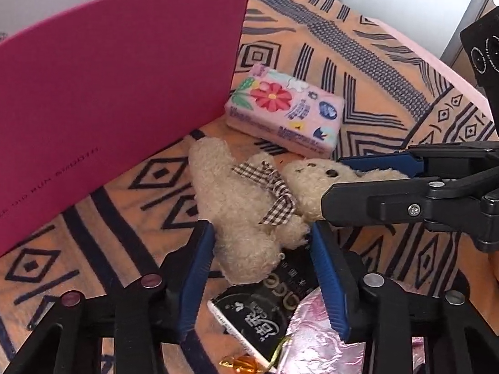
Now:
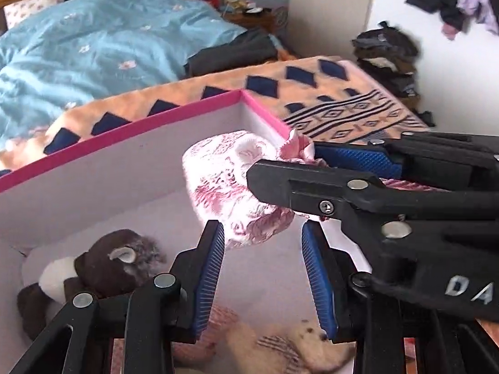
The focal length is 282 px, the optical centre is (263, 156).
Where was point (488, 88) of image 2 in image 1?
[414, 6]
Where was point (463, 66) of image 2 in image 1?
out of view
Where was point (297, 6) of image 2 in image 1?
out of view
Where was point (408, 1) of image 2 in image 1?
out of view
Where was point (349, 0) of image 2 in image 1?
out of view
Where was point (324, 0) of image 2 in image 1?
out of view
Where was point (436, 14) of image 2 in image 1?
out of view
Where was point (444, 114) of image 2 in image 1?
hidden
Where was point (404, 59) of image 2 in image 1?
out of view
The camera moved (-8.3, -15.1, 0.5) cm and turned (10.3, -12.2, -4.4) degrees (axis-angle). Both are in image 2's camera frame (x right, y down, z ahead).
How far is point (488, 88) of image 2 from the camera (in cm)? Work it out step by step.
Same point in image 1: (414, 6)
Lens distortion: too large to triangulate
Depth ≈ 103.8 cm
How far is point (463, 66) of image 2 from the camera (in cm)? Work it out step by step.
Same point in image 1: out of view, so can't triangulate
Depth ≈ 112.6 cm
